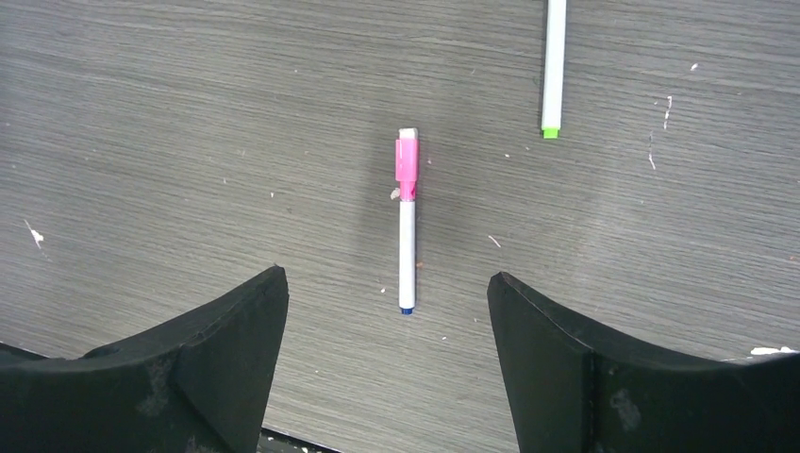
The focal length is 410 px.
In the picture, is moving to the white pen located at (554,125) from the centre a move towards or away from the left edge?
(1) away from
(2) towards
(1)
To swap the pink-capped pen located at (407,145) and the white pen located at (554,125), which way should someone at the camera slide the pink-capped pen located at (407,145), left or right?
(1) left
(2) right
(2)
